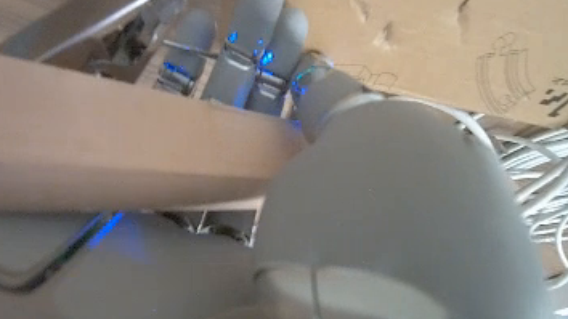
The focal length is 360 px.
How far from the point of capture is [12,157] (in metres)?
0.056

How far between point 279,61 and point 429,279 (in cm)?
8.6

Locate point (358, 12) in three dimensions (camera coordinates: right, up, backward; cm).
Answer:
(3.0, 5.7, -15.3)

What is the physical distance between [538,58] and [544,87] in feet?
0.072

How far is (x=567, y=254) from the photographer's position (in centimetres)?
57.1

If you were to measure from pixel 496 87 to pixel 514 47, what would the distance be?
0.075 feet

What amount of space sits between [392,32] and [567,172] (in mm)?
270

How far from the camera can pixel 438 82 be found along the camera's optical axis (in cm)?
18.8

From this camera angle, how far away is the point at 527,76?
0.190m

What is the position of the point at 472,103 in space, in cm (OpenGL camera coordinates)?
(9.7, 2.8, -20.2)

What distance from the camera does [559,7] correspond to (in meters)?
0.161

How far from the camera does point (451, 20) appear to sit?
0.527 feet

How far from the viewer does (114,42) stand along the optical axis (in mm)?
95

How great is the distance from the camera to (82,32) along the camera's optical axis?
0.294 ft

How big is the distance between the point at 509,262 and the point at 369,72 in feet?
0.438

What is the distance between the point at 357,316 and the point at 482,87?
17.3 centimetres

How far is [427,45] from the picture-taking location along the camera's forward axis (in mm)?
170

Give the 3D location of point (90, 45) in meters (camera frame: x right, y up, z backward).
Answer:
(-0.054, 0.029, -0.092)
